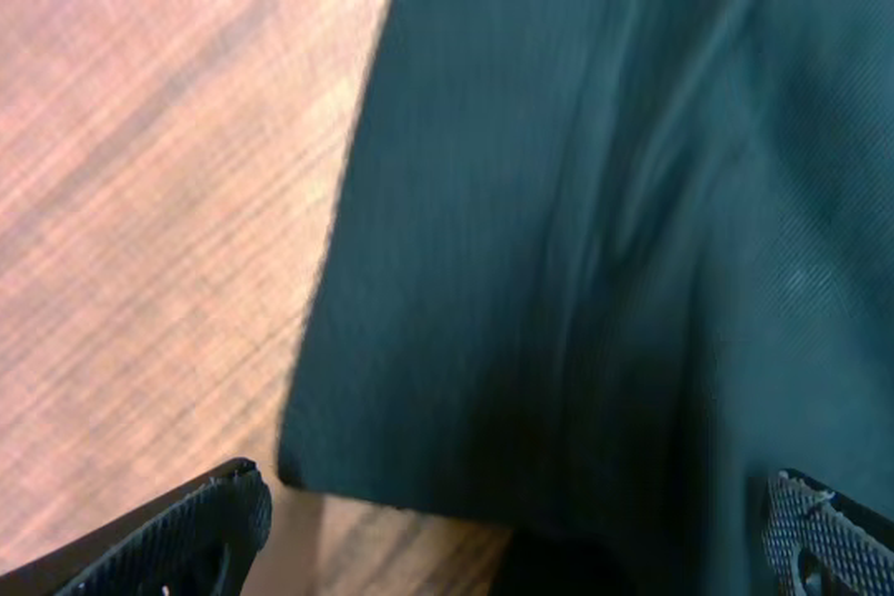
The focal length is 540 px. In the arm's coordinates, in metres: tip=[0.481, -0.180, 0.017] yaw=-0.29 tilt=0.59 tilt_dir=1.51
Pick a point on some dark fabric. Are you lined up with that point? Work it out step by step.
Dark fabric: pixel (648, 249)
Where the gripper would land: (525, 468)
Error right in the picture ≈ 0.027 m
Error up in the picture ≈ 0.047 m
Picture right, in the arm's axes = (cos(yaw), sin(yaw)) = (cos(-0.29), sin(-0.29)) = (0.958, -0.286)
Picture up, in the arm's axes = (-sin(yaw), cos(yaw)) = (0.286, 0.958)
Move = error right × picture right + error up × picture up = 0.027 × (0.958, -0.286) + 0.047 × (0.286, 0.958) = (0.039, 0.037) m
Goal = tip + move = (0.481, -0.180) + (0.039, 0.037) = (0.520, -0.143) m
Distance to move = √(0.039² + 0.037²) = 0.054 m
Lined up (within 0.02 m)? 0.054 ≥ 0.02, so no
